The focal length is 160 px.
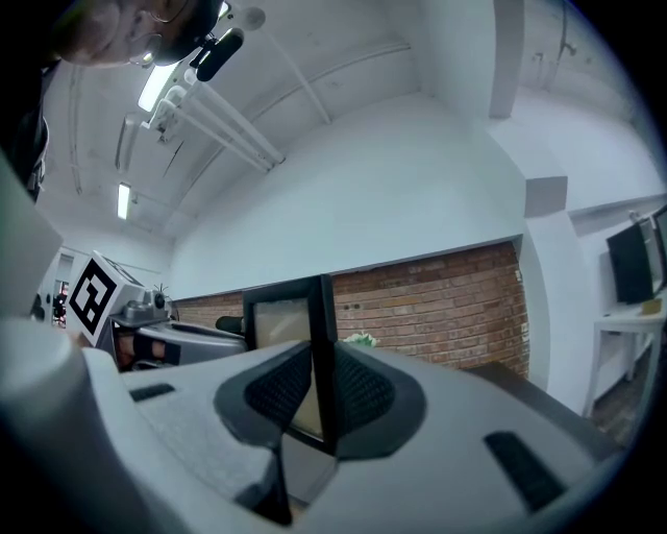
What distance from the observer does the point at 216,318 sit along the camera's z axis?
175.4cm

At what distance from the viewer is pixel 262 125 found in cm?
134.6

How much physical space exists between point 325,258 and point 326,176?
0.70 metres

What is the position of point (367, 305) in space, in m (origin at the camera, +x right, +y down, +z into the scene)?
(0.263, 0.247, 0.975)

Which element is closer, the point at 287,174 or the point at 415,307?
the point at 415,307

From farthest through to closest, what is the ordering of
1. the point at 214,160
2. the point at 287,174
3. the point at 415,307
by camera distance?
the point at 214,160 > the point at 287,174 > the point at 415,307

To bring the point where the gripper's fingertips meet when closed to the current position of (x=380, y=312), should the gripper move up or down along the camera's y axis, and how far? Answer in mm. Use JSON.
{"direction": "down", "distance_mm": 232}

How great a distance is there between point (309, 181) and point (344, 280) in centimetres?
89.0

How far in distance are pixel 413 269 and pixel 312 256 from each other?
666 mm

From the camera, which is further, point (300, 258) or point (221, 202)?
point (221, 202)

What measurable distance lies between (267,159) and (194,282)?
6.780 ft

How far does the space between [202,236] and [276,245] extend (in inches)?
74.12

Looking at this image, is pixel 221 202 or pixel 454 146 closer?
pixel 454 146

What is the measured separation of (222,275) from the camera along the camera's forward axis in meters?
1.61

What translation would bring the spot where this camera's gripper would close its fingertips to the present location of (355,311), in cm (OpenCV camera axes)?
(20.1, 24.1, 89.2)

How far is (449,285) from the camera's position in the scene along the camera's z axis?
773 millimetres

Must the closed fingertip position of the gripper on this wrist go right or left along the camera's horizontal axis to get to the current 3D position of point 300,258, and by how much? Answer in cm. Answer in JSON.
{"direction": "left", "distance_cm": 17.9}

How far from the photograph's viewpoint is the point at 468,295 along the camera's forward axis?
710mm

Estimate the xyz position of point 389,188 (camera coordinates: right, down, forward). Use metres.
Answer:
(0.408, -0.508, 0.921)

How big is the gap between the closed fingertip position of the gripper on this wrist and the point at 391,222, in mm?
918

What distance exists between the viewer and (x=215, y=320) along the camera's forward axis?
1.76 metres

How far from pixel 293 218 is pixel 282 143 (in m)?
1.21

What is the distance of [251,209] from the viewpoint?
5.224 feet

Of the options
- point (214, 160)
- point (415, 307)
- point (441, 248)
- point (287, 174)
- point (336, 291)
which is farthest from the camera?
point (214, 160)

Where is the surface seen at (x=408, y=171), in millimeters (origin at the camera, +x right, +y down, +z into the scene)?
(540, -628, 882)

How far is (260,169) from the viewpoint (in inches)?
62.39

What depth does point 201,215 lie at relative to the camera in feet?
8.12
